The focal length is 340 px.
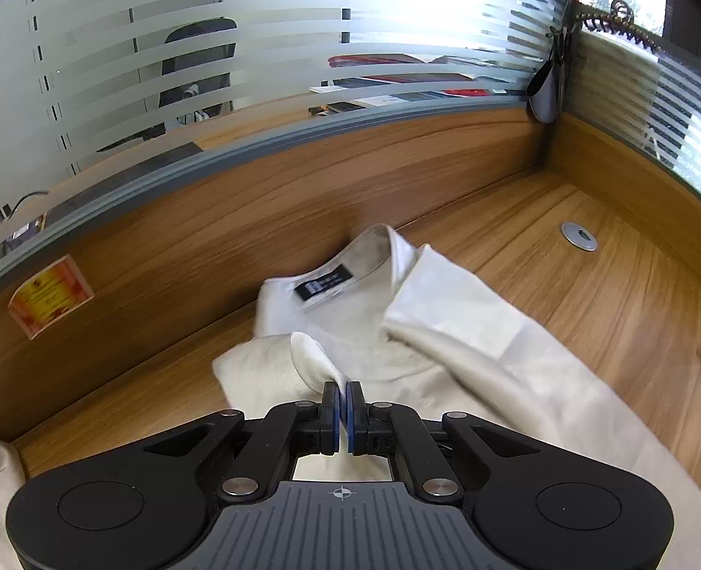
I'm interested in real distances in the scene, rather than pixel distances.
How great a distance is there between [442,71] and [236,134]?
229 mm

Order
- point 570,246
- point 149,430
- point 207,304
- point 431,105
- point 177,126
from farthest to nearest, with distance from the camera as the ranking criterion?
1. point 570,246
2. point 431,105
3. point 207,304
4. point 149,430
5. point 177,126

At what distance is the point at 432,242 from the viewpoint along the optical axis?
36.6cm

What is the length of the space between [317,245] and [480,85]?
0.937 ft

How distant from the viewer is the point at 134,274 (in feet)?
0.685

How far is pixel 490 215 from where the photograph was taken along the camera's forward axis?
41.0cm

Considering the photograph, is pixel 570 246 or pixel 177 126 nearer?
pixel 177 126

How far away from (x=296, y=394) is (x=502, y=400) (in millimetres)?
146

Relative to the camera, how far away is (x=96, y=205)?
0.550 ft

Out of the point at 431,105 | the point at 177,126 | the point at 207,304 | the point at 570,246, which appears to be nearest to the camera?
the point at 177,126

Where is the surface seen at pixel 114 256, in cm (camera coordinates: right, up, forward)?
(-16.3, 2.1, 19.1)

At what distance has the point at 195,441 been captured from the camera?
0.073 m

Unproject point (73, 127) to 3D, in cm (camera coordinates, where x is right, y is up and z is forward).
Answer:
(-16.2, 9.5, 13.1)

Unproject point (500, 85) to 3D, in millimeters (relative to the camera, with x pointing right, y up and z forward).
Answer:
(203, 269, 364)

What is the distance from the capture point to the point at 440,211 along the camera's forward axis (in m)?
0.410

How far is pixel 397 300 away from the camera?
279 millimetres

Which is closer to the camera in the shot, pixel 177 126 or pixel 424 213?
pixel 177 126

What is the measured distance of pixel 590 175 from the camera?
47.4 centimetres

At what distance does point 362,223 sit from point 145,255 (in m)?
0.210

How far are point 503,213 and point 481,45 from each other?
225 millimetres

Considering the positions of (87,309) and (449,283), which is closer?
(87,309)

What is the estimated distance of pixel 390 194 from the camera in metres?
0.343

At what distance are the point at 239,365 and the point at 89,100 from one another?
0.677 ft
